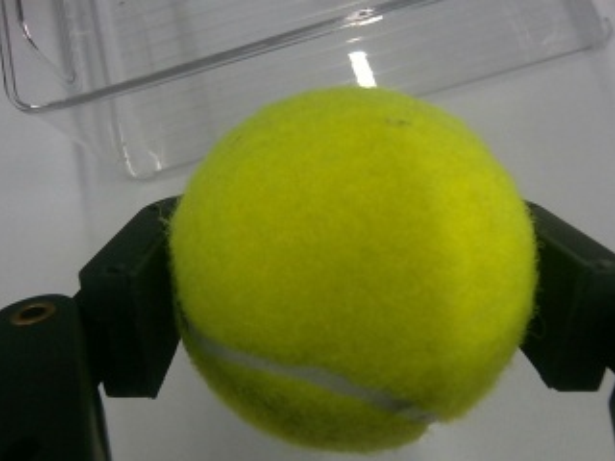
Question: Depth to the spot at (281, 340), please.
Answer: approximately 65 millimeters

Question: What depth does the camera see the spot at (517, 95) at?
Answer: approximately 207 millimeters

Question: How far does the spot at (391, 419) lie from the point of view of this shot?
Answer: approximately 66 millimeters

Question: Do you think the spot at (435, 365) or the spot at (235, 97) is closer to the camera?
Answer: the spot at (435, 365)

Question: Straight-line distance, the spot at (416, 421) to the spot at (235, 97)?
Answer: approximately 189 millimeters

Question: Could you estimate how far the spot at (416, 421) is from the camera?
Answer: approximately 67 millimeters

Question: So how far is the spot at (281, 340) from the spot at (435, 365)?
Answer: approximately 24 millimeters

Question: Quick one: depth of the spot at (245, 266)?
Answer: approximately 67 millimeters

